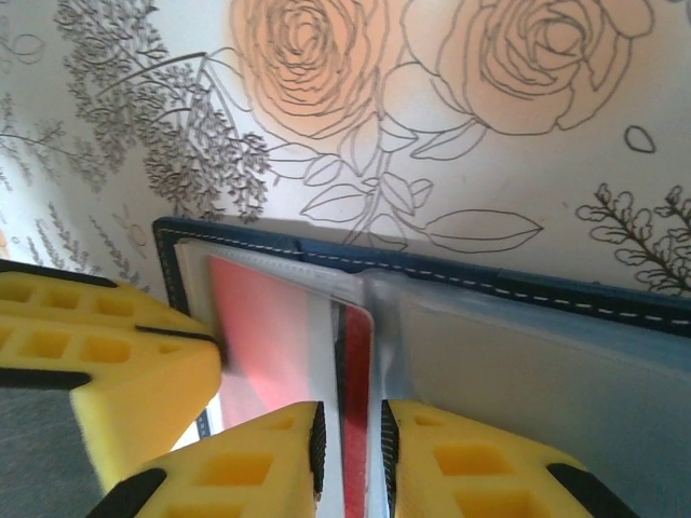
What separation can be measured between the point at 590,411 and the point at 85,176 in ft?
0.518

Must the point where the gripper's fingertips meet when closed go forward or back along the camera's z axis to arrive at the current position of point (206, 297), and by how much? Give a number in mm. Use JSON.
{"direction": "forward", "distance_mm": 27}

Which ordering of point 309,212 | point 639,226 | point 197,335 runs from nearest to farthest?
point 639,226 < point 309,212 < point 197,335

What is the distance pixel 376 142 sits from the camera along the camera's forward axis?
80 millimetres

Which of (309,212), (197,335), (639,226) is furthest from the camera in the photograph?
(197,335)

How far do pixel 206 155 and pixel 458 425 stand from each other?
8.5cm

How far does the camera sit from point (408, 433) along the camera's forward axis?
0.072 metres

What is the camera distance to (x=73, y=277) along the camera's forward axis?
119mm

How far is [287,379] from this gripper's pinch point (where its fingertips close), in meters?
0.024

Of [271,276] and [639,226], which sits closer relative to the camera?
[639,226]

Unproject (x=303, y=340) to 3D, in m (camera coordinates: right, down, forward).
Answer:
(-0.011, 0.020, 0.101)

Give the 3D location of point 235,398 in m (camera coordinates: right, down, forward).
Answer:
(-0.035, 0.043, 0.130)

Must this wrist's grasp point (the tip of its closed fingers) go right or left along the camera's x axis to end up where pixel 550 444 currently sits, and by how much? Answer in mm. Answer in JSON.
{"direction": "right", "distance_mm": 35}

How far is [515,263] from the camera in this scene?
0.074 meters

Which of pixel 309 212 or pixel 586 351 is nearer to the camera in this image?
pixel 586 351

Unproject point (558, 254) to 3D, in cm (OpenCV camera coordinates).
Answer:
(3.5, -0.1, 7.0)

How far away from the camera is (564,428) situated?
73 millimetres

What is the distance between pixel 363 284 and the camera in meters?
0.087

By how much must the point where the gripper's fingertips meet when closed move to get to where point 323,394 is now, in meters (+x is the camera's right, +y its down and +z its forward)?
(-0.007, -0.002, 0.010)

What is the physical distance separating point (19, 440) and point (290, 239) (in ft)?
0.219

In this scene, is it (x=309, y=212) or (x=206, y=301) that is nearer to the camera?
(x=309, y=212)

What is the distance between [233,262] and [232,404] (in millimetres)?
52

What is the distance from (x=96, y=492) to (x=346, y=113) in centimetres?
9.8

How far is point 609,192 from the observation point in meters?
0.063

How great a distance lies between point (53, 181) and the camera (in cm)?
15.6

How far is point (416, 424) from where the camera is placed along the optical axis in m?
0.077

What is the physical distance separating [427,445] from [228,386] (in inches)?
3.14
